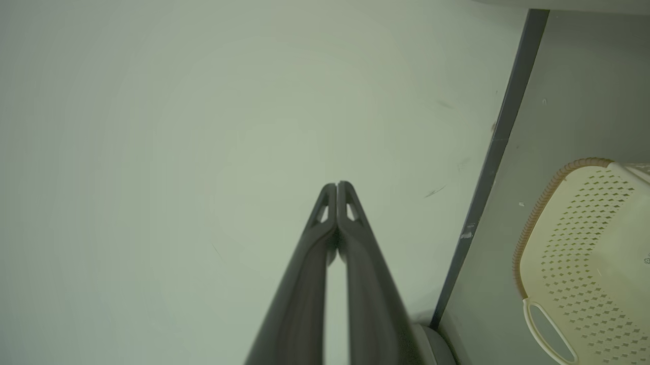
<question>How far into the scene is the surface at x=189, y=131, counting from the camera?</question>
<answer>Approx. 21 inches.</answer>
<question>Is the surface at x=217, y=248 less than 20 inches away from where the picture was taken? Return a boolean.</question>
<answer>False</answer>
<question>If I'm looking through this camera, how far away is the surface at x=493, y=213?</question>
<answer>Approx. 28 inches.</answer>
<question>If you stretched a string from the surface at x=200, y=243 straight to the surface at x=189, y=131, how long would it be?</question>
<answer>Approx. 14 inches.</answer>
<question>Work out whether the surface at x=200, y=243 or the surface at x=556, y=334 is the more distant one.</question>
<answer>The surface at x=200, y=243.</answer>
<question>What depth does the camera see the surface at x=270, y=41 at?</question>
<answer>Approx. 17 inches.</answer>
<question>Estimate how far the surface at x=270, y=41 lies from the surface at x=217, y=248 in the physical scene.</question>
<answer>Approx. 23 inches.</answer>
